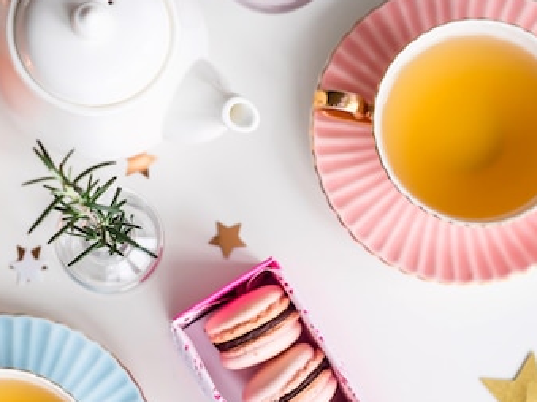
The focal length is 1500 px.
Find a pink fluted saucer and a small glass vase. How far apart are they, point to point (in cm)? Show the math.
Pink fluted saucer: at (398, 212), depth ≈ 75.7 cm
Small glass vase: at (116, 265), depth ≈ 76.0 cm
Offset in the image plane ≈ 14.5 cm
Depth offset = 76.0 − 75.7 = 0.3 cm
Distance = √(offset in the image plane² + depth offset²) = √(14.5² + 0.3²) = 14.5 cm
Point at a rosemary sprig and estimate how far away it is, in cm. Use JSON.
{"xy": [86, 206], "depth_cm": 68.5}
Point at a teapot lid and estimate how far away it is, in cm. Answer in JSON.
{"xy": [94, 27], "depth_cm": 65.9}
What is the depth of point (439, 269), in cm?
75.4
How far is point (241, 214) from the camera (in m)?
0.775
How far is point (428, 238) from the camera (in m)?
0.757
